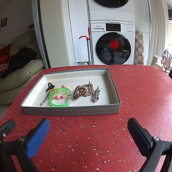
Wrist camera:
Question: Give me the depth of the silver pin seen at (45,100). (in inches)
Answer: About 11.2 in

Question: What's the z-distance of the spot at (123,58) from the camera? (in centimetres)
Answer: About 119.5 cm

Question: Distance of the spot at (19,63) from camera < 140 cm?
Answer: Yes

